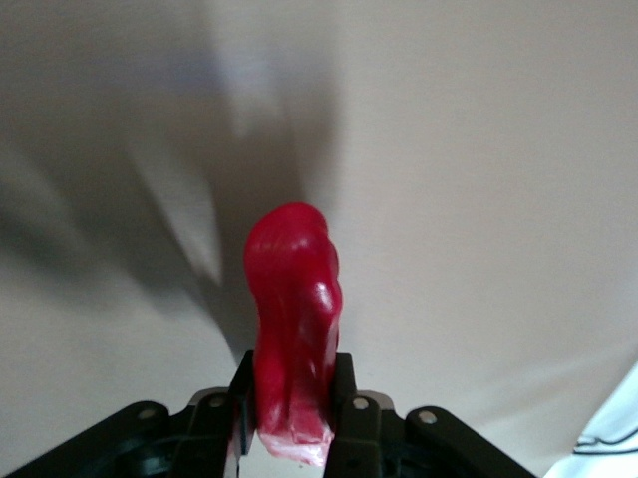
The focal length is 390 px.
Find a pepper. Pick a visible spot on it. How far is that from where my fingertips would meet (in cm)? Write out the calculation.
Where the fingertips would meet: pixel (297, 389), depth ≈ 16.4 cm
Pepper: pixel (291, 263), depth ≈ 10.6 cm
Ahead = object depth − fingertip depth = 10.6 − 16.4 = -5.8 cm
Right of the fingertips ≈ 0.2 cm
Down from the fingertips ≈ -5.7 cm
Straight-line distance = √(ahead² + right² + down²) = √((-5.8)² + 0.2² + (-5.7)²) = 8.1 cm
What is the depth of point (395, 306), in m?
0.193
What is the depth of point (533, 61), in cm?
13.1
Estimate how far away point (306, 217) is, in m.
0.107
